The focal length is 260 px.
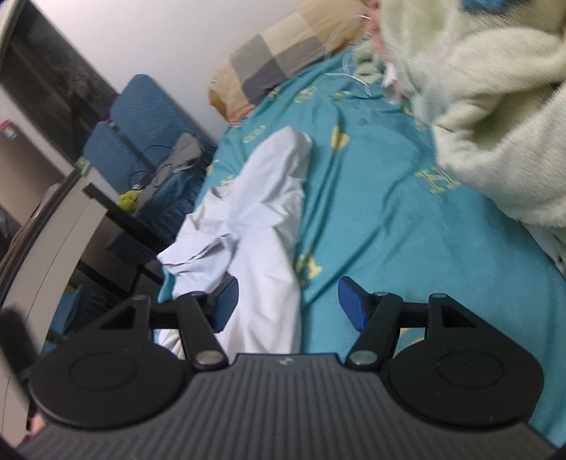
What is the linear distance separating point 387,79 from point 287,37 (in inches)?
25.52

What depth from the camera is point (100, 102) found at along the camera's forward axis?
1.23m

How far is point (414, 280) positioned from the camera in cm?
21.7

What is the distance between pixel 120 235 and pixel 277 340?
1.27 metres

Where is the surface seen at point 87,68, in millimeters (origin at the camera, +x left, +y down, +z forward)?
(1198, -905, 1031)

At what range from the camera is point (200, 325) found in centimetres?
7.3

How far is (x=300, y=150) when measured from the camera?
1.325ft

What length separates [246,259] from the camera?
0.33m

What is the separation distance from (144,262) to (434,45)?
1.51m

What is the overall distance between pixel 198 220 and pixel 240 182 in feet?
0.64

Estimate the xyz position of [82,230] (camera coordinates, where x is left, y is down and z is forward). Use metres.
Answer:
(0.671, 0.036, 0.669)

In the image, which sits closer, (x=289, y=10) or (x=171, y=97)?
(x=289, y=10)

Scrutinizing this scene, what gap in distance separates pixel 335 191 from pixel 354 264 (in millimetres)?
127

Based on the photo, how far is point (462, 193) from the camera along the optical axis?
0.25 meters

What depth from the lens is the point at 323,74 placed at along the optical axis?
0.70 meters

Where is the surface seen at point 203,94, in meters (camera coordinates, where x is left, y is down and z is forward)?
(0.426, -0.632, 1.180)

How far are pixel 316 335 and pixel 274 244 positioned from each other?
11.6 centimetres

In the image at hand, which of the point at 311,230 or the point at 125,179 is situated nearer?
the point at 311,230

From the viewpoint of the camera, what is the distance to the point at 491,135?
12.9 centimetres

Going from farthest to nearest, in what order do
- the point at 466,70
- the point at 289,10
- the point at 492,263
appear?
the point at 289,10, the point at 492,263, the point at 466,70

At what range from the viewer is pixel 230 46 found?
1.00 meters

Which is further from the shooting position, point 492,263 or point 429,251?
point 429,251

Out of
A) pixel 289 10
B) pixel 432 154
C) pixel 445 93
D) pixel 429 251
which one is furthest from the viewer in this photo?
pixel 289 10
